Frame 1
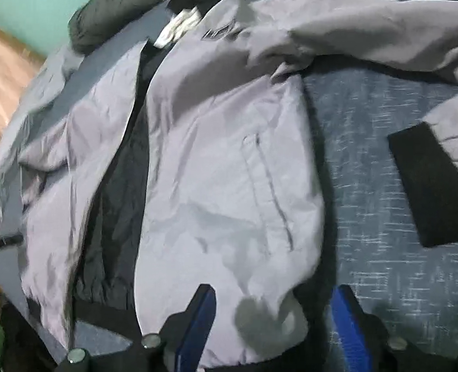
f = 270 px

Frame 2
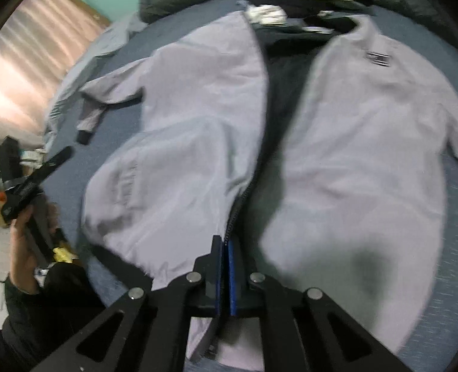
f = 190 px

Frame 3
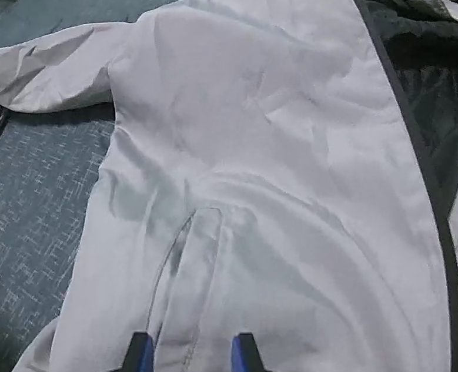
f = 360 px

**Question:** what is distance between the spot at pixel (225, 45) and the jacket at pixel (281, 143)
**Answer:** approximately 9.6 cm

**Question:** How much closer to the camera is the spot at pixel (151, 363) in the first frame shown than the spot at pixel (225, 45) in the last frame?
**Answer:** 20.8 cm

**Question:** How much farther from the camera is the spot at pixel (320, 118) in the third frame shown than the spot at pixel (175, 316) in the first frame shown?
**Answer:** 14.8 cm

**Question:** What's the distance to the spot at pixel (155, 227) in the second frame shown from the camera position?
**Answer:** approximately 17.3 cm

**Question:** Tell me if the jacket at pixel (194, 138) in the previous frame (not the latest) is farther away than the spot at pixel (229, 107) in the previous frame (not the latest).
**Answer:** no

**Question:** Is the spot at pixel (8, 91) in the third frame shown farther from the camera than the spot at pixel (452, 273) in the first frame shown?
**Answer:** yes

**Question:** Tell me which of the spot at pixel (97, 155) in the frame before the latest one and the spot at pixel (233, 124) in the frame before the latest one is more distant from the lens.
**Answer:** the spot at pixel (97, 155) in the frame before the latest one

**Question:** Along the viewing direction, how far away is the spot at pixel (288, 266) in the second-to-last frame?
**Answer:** approximately 13.6 cm

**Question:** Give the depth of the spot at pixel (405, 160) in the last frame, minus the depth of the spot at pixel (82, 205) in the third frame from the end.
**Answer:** -14.6 cm

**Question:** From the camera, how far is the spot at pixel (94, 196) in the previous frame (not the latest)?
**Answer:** approximately 18.3 cm

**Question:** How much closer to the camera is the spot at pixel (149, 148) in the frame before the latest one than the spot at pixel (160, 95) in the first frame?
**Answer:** 15.2 cm

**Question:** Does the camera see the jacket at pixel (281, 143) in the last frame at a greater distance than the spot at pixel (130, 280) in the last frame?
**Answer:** yes

